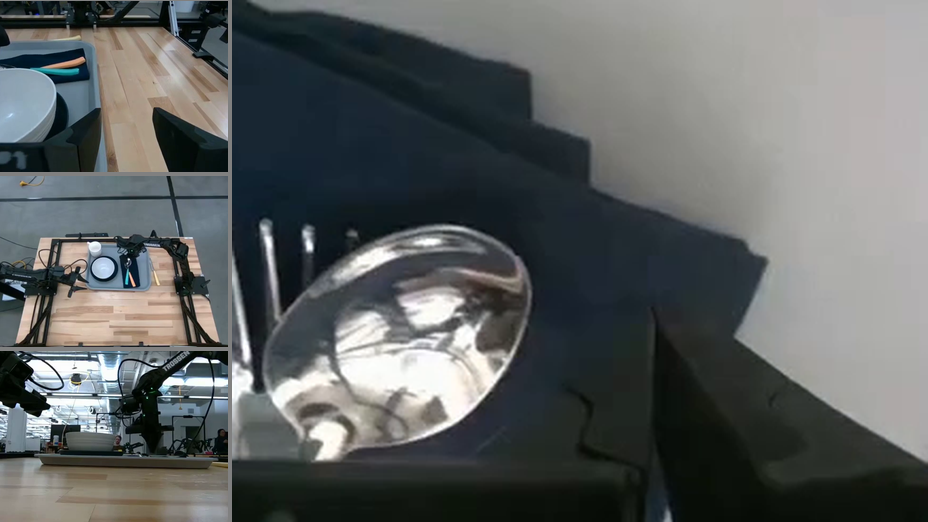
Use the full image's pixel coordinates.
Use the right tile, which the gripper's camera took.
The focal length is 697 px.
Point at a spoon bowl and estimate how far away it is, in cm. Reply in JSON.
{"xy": [402, 325], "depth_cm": 11.9}
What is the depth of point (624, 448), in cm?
6.1
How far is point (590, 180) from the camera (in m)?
0.13
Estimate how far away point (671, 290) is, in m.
0.13
